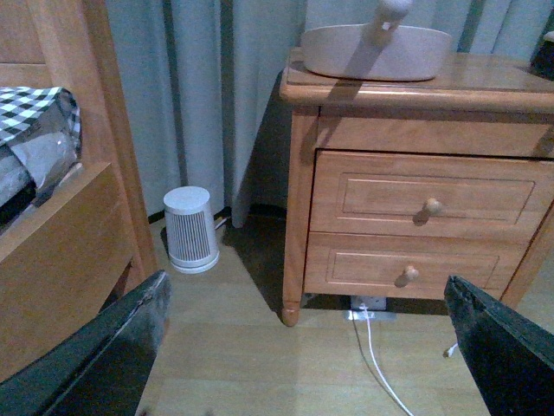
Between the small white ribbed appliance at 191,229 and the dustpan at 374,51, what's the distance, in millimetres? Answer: Approximately 570 mm.
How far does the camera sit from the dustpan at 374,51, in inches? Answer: Approximately 16.9 in.
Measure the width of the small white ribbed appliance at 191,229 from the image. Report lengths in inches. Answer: Approximately 5.0 in.
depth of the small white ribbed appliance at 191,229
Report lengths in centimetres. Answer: Approximately 83.1 cm.
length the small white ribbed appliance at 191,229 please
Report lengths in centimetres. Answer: Approximately 21.9 cm.
